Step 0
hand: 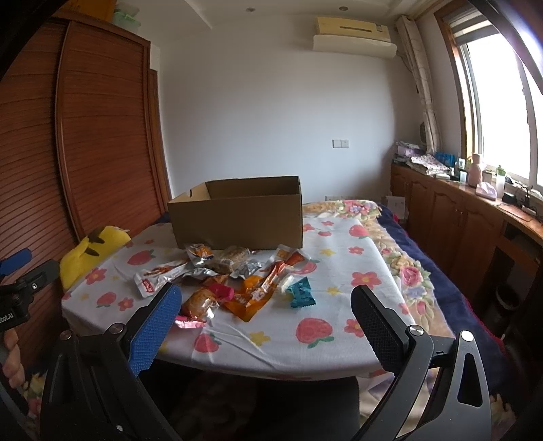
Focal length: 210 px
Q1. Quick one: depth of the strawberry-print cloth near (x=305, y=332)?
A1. 0.8 feet.

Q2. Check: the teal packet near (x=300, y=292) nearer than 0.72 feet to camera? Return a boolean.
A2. False

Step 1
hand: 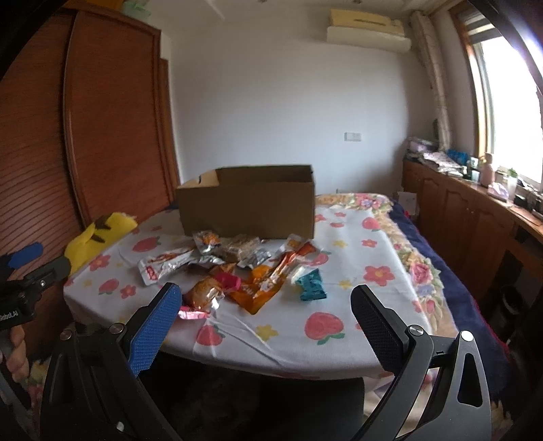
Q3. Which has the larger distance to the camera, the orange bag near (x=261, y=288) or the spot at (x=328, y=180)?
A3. The spot at (x=328, y=180).

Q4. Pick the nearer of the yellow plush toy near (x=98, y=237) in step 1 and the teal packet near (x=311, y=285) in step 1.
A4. The teal packet.

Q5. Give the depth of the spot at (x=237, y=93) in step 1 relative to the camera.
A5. 6.1 feet.

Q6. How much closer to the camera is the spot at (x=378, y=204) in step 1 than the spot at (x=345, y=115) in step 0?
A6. 1.9 feet.

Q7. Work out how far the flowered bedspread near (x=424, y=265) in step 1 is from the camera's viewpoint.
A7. 2.2 feet.

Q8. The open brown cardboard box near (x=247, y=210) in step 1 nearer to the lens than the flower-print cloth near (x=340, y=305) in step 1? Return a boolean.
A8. False

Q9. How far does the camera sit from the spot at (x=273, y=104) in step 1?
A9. 6.1 feet.

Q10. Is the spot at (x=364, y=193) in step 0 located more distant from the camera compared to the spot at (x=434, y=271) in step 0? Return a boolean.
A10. True

